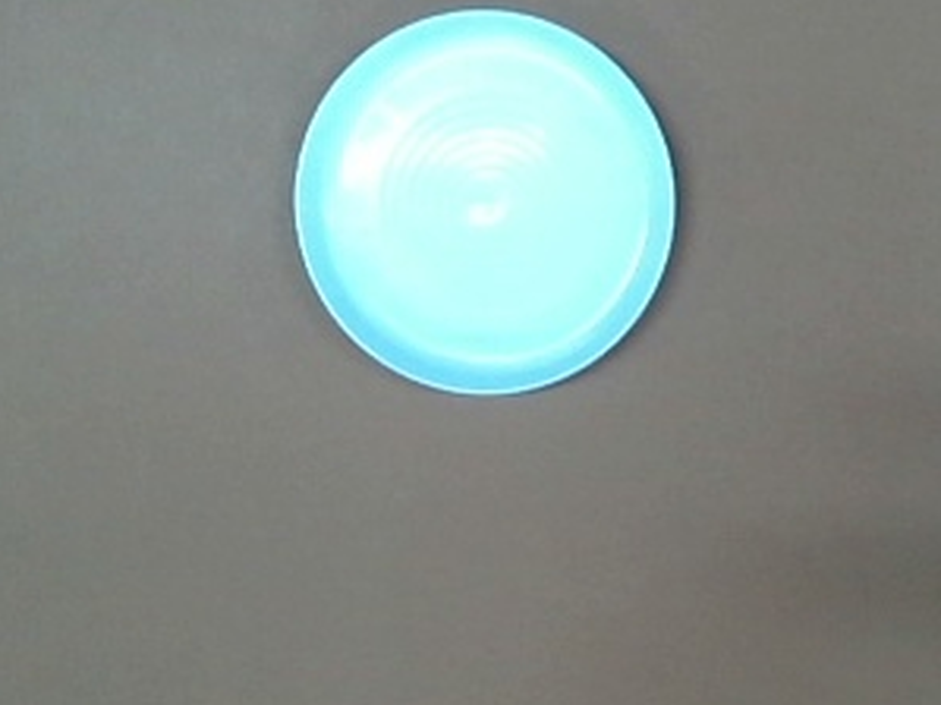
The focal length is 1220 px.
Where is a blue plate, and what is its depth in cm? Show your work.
Location: (489, 171)
Opposite edges: (486, 11), (486, 391)
Size in pixels = 391 - 11 = 380 px
True size ≈ 18.5 cm
Distance from the camera = focal length * true size / size in pixels = 1220 * 18.5 / 380 = 59.4 cm
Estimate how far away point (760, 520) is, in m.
0.627
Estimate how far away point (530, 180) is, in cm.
60.3
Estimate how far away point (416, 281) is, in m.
0.610
